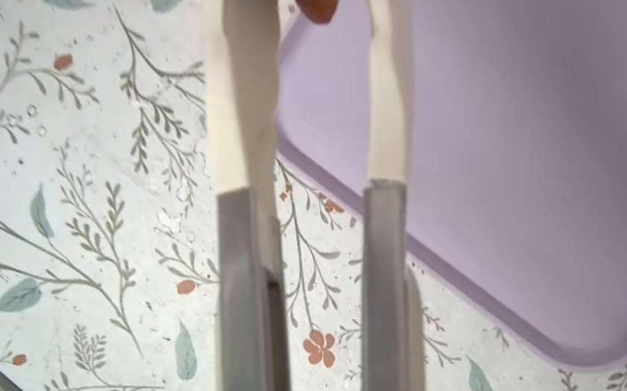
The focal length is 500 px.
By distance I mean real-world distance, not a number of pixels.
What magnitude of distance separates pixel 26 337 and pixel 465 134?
0.262 m

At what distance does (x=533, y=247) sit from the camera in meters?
0.245

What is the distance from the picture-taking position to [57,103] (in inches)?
11.12

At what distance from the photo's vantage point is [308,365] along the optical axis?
0.851ft

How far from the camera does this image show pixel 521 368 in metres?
0.245

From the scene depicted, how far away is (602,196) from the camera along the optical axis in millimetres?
241

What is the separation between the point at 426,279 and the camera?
0.253m

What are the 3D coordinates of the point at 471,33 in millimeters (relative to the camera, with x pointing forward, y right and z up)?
(252, 79, 75)

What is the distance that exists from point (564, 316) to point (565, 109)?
0.096 m

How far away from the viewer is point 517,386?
0.245 meters

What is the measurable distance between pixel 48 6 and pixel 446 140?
0.746ft

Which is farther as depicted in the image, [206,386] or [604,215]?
[206,386]

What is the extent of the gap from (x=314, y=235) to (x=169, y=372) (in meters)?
0.107

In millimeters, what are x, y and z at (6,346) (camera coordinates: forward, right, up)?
(281, -174, -80)

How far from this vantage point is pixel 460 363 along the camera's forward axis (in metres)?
0.249

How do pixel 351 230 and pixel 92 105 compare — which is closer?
pixel 351 230

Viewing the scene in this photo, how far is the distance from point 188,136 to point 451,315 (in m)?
0.165

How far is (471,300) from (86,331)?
0.210m

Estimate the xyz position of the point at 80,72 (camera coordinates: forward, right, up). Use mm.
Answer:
(281, -127, 62)

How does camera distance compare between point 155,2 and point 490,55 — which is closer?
point 490,55

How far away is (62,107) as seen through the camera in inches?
11.10
